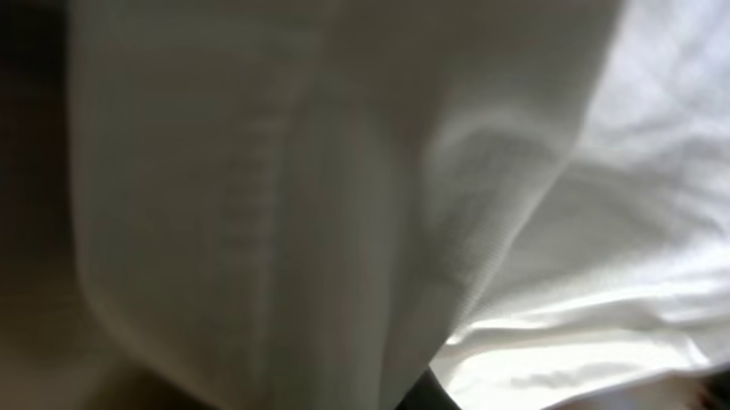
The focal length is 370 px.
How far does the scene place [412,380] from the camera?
0.202 feet
